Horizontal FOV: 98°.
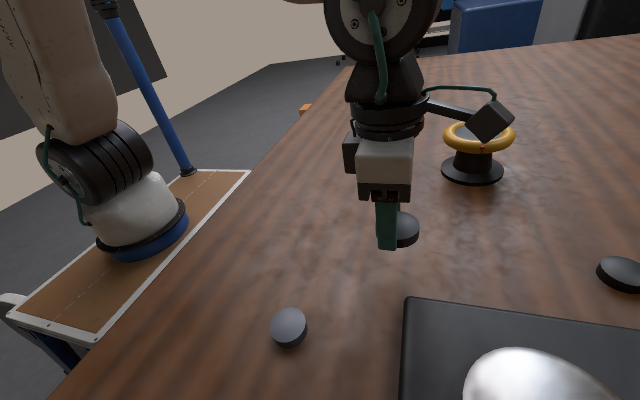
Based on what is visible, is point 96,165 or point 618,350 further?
point 96,165

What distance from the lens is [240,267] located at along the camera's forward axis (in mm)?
436

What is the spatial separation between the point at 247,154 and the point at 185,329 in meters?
2.745

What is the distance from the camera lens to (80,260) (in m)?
0.593

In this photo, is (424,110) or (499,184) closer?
(424,110)

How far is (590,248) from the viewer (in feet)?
1.192

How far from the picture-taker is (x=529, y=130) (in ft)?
2.097

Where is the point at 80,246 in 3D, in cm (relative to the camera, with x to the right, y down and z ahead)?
(-179.9, 34.9, 208.0)

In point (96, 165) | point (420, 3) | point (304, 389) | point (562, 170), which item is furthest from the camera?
point (562, 170)

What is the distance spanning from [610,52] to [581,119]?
0.670m

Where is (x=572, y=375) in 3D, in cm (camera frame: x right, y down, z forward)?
(20.2, 14.1, 22.2)

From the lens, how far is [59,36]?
0.354 metres

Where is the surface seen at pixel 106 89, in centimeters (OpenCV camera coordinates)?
(-33.5, -17.3, 43.4)

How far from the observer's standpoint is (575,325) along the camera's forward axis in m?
0.269

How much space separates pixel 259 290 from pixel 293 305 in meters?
0.059

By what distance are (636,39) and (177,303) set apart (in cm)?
177.1

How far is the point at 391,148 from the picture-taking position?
0.765 ft

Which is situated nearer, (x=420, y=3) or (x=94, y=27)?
(x=420, y=3)

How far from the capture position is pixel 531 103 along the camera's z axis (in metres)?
0.757

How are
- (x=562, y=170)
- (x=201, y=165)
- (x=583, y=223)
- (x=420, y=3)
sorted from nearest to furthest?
(x=420, y=3)
(x=583, y=223)
(x=562, y=170)
(x=201, y=165)

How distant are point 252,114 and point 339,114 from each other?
137.42 inches

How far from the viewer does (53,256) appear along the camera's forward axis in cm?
203.2

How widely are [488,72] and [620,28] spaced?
124.8cm
